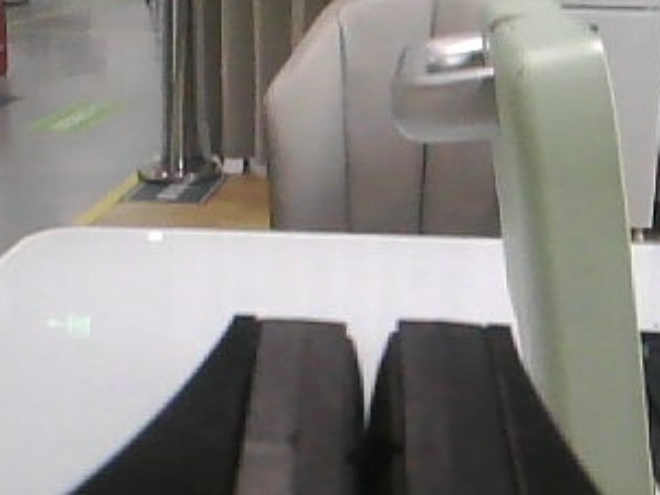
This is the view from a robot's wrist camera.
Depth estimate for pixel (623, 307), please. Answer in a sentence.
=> In camera coordinates, pixel (623, 307) has a depth of 0.322 m.
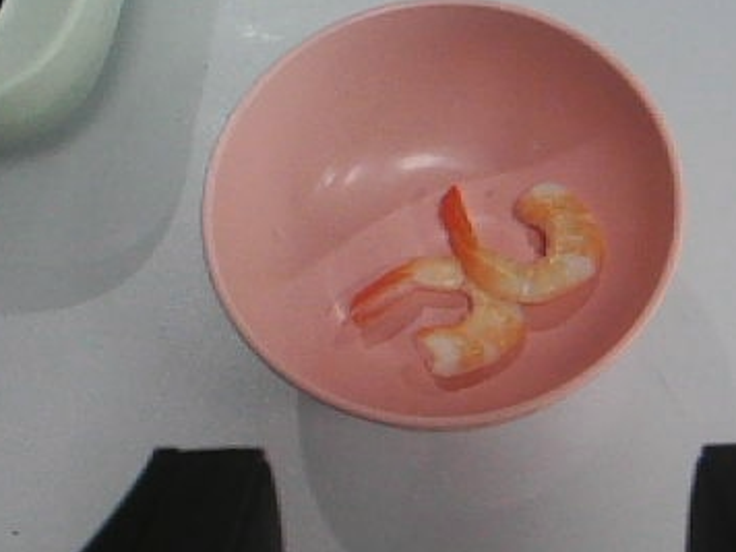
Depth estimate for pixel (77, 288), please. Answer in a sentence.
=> In camera coordinates, pixel (77, 288) has a depth of 0.351 m.
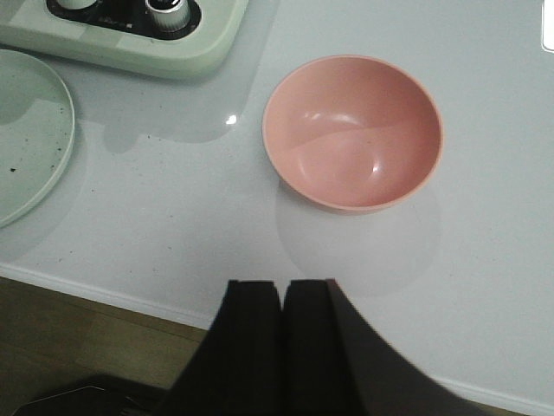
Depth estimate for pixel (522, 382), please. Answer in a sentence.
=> In camera coordinates, pixel (522, 382) has a depth of 0.304 m.
